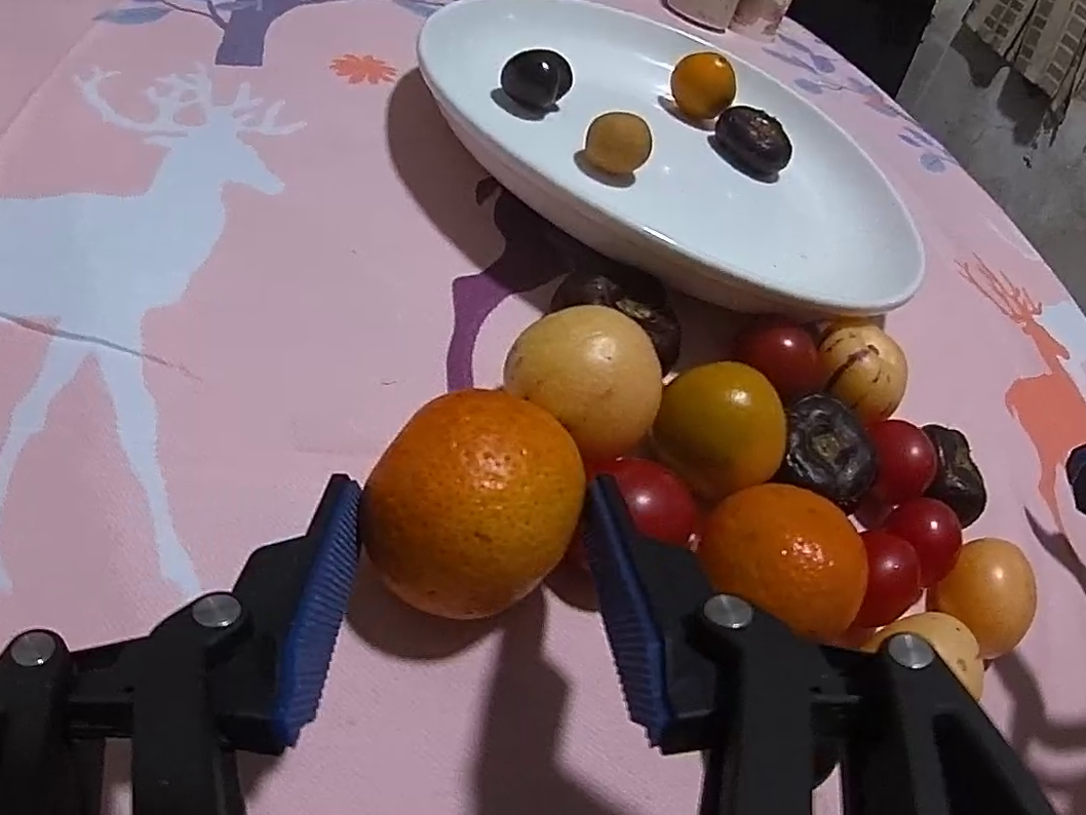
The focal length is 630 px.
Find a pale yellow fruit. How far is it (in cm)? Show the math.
Position in the image: (584, 361)
Edge pixels: (531, 324), (650, 424)
Size in pixels = √((650 − 531)² + (424 − 324)²) = 155 px
Actual size ≈ 3.7 cm
Depth = focal length × actual size / size in pixels = 630 × 3.7 / 155 = 15.0 cm
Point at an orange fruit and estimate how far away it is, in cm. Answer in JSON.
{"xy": [470, 510], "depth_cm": 9.7}
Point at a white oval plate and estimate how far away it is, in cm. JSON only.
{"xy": [813, 241], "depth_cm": 26.7}
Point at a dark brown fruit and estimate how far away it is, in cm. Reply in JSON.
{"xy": [961, 487], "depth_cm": 16.4}
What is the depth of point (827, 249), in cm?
26.5
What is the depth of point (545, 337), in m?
0.146
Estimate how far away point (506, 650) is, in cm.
12.7
